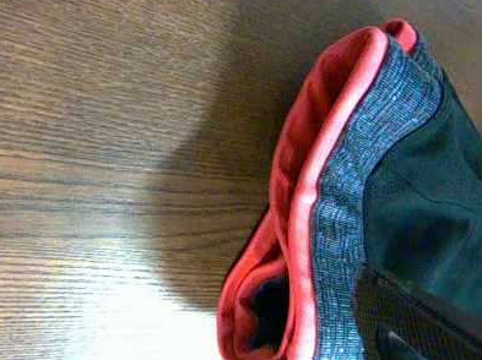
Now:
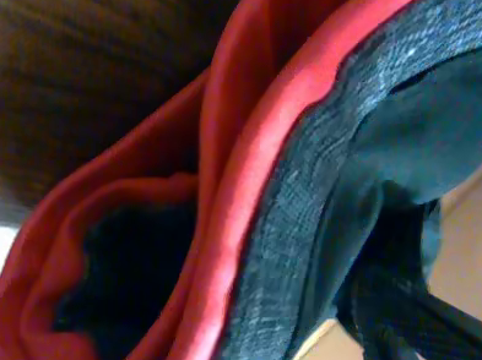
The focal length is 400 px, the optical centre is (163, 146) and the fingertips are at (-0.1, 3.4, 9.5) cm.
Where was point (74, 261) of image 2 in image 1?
[249, 317]
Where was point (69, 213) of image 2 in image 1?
[238, 294]
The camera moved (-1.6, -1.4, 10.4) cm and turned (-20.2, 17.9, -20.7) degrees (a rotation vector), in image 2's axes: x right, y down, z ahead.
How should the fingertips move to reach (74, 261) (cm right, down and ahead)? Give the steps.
Match in image 1: (249, 317)
Lens distortion: small
Corrected for the turn = (249, 317) rotated by (20.2, -17.9, 20.7) degrees = (86, 164)
Shift in y = 164 - 261 = -97 px
Pixels from centre = 164 - 146 = 18 px
Depth = (focal length × move down - pixels from centre × move ahead) / shift = (400 × (-1.4) - 18 × 10.4) / (-97) = (-560 - 187.2) / (-97) = -747.2 / (-97) = 7.7 cm
Right of the camera = (x - centre x) × depth / focal length = (74 - 163) × 7.7 / 400 = -1.7 cm
Down from the camera = (y - centre y) × depth / focal length = (261 - 146) × 7.7 / 400 = 2.2 cm
From the fingertips = (right, down, depth) - fingertips = (-1.7, 2.2, 7.7) - (-0.1, 3.4, 9.5) = (-1.6, -1.2, -1.8) cm
If I closed now, would that point be between the fingertips? no
